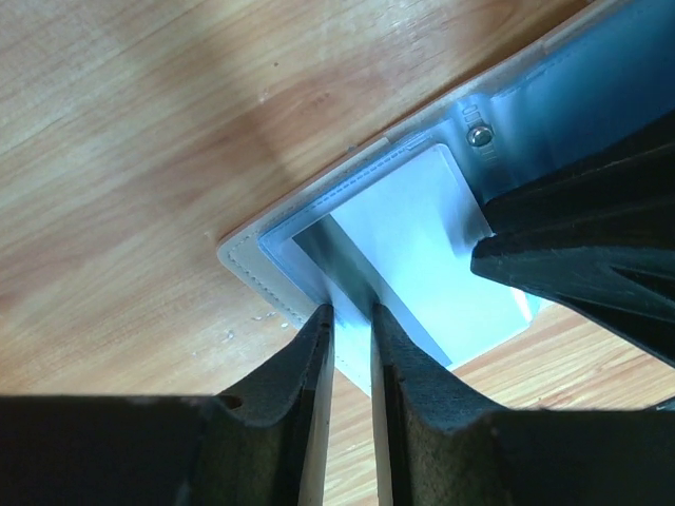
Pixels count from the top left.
Question: How far into the scene is point <448, 124>, counting from the camera?
A. 0.04 m
B. 0.02 m
C. 0.12 m
D. 0.07 m
Answer: C

Question: What depth does the camera see point <455, 159> at?
A. 0.13 m
B. 0.28 m
Answer: A

Question: Along the viewing direction, how far away is point <546, 35>?
A. 0.24 m
B. 0.16 m
C. 0.08 m
D. 0.11 m
Answer: D

Question: In this picture, how far from the camera is point <278, 173>?
A. 0.45 m
B. 0.12 m
C. 0.23 m
D. 0.86 m
Answer: B

Question: Point <172, 166> is how far from the camera?
A. 0.11 m
B. 0.23 m
Answer: A

Question: From where this photo was taken, how far away is point <343, 176>?
A. 0.24 m
B. 0.13 m
C. 0.07 m
Answer: B

Question: Please estimate how far point <431, 72> lies from point <546, 35>.
A. 0.02 m
B. 0.03 m
C. 0.01 m
Answer: B

Question: What depth would a depth sensor at the camera report for point <431, 72>?
A. 0.05 m
B. 0.11 m
C. 0.23 m
Answer: B

